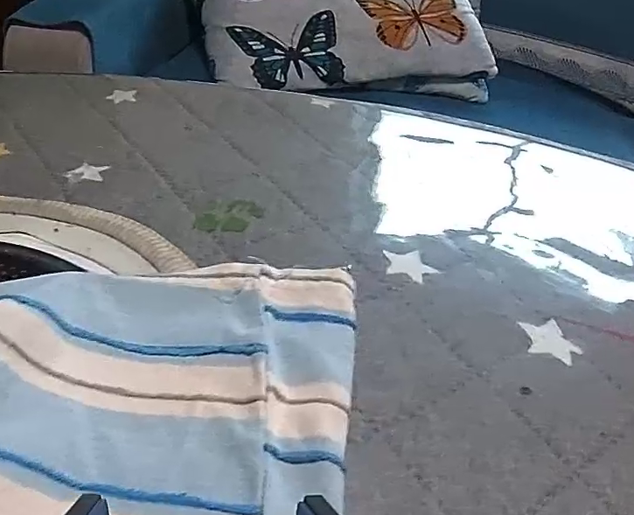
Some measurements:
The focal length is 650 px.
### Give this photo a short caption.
Folded striped cloth on a grey table

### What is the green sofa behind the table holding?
The sofa is blue, not green, and it has a cushion on it.

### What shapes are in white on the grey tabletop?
Stars

### Of the point at column 330, row 342 and the butterfly-print cushion at column 333, row 1, which has the smaller depth? Tell me briefly.
The point at column 330, row 342 is nearer the lens.

### What's the range from the camera to the striped garment at column 45, row 412? Use a full sentence.
The striped garment at column 45, row 412 sits about 19.4 centimetres away.

